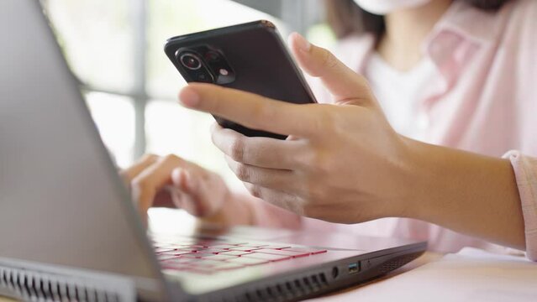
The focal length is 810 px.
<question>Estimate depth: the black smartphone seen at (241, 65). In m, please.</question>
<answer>0.514 meters.</answer>
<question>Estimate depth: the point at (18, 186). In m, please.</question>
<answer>0.444 meters.</answer>
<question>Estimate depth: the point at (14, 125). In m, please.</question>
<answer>0.443 meters.</answer>
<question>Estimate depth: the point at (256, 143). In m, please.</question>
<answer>0.513 meters.</answer>
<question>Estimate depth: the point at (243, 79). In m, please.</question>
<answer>0.525 meters.</answer>
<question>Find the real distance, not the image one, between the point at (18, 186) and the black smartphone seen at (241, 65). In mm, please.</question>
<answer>156 millimeters.</answer>
